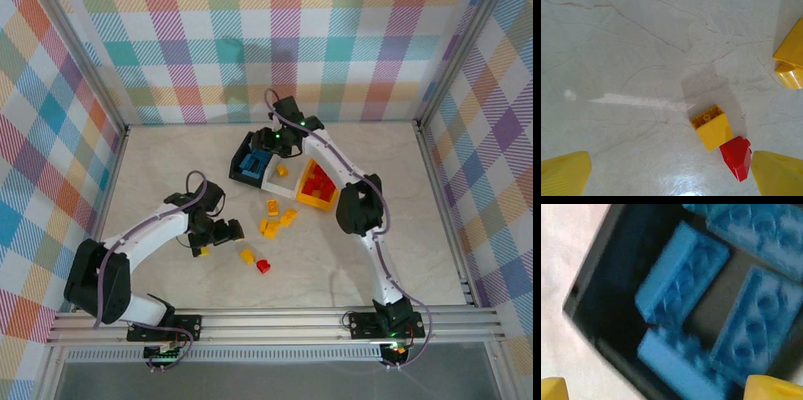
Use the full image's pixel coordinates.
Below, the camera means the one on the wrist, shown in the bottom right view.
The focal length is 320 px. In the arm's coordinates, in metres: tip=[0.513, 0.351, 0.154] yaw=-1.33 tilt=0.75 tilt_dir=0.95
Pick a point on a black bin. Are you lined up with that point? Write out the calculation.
Black bin: pixel (625, 220)
Where the gripper would land, going straight down: (750, 346)
Error right in the picture ≈ -0.051 m
Error up in the picture ≈ 0.071 m
Picture right, in the arm's axes = (cos(yaw), sin(yaw)) = (cos(-1.33), sin(-1.33)) = (0.238, -0.971)
Picture up, in the arm's axes = (-sin(yaw), cos(yaw)) = (0.971, 0.238)
Move = error right × picture right + error up × picture up = -0.051 × (0.238, -0.971) + 0.071 × (0.971, 0.238) = (0.057, 0.066) m
Target = tip + move = (0.513, 0.351) + (0.057, 0.066) = (0.570, 0.417) m
Distance to move = √(0.057² + 0.066²) = 0.087 m
Lined up (within 0.02 m)? 0.087 ≥ 0.02, so no
